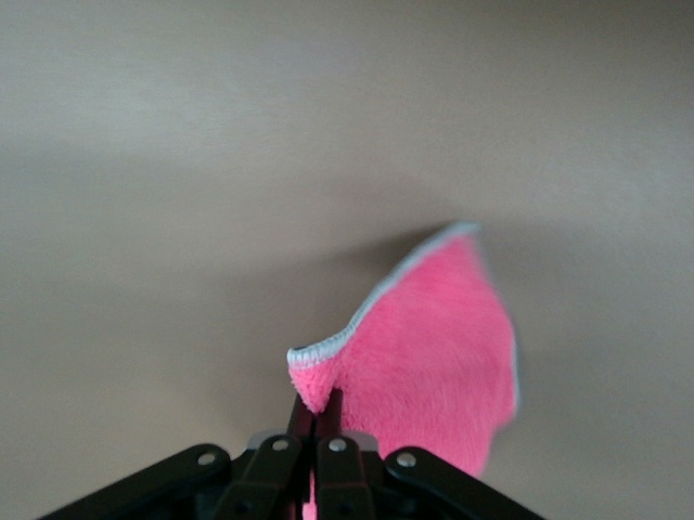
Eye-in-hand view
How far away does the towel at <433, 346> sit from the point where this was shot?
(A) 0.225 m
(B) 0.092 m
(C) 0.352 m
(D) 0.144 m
A
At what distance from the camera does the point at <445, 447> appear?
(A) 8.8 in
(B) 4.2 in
A
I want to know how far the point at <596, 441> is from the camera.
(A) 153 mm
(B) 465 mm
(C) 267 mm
C
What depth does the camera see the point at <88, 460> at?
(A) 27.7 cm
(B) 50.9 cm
A
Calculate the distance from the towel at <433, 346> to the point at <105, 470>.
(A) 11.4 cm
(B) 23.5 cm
B
